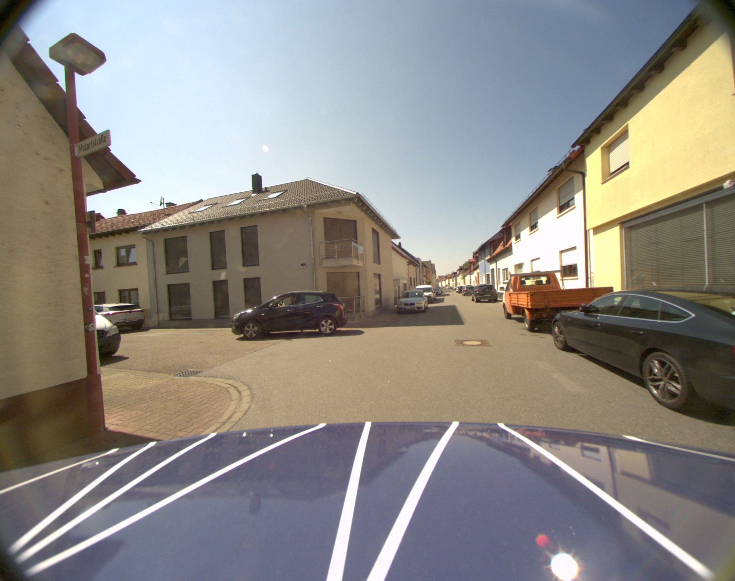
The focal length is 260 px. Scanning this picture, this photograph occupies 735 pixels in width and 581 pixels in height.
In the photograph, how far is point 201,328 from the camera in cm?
1441

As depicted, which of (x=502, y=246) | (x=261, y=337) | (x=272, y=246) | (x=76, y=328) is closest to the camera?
(x=76, y=328)

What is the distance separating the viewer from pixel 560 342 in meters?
5.79

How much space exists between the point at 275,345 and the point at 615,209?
1150 centimetres

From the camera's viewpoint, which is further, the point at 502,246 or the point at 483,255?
the point at 483,255

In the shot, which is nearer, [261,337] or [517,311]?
[261,337]

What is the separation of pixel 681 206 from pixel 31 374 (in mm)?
11619

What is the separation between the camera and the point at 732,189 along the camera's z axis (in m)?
4.78

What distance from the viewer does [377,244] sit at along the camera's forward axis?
1744 centimetres

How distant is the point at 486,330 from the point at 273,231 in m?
11.3

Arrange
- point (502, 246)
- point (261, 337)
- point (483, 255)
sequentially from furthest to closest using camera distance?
point (483, 255), point (502, 246), point (261, 337)

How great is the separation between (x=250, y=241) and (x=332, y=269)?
4.93m

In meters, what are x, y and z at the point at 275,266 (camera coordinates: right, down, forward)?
(-4.97, -1.41, 13.77)

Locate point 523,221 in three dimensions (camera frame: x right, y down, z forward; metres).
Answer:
(10.68, -4.94, 17.78)

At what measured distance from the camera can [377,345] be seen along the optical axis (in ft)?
25.1

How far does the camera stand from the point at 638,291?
791 cm

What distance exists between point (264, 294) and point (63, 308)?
37.0ft

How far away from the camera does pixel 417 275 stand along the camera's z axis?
43.2 meters

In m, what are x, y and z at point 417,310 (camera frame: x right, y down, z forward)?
(2.90, 1.01, 15.51)

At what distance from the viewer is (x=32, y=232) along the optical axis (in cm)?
279

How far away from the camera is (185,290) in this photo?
15.9m

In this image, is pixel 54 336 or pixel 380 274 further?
pixel 380 274

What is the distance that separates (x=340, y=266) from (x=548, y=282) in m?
9.00
